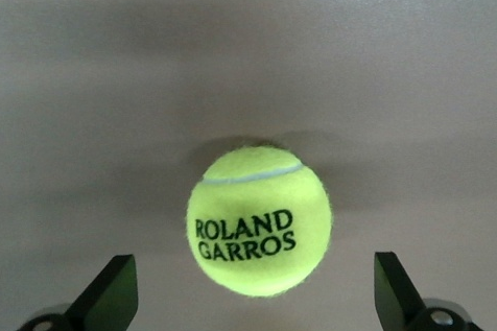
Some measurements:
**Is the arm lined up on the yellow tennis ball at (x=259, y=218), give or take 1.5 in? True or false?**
True.

